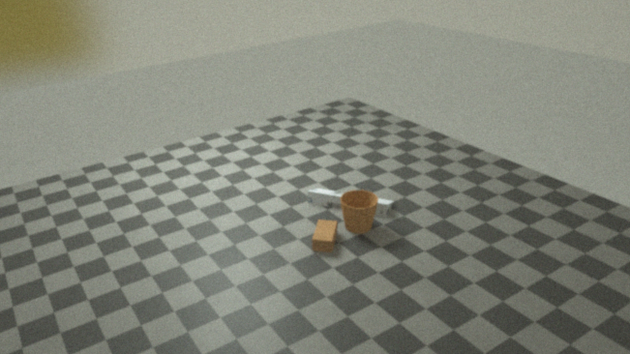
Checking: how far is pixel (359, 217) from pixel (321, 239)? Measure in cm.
8
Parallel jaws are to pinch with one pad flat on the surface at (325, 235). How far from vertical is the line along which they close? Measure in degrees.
1
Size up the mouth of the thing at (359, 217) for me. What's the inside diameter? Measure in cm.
6
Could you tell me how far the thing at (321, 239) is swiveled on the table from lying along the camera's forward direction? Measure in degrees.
11
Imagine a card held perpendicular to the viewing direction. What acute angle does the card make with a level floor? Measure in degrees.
63
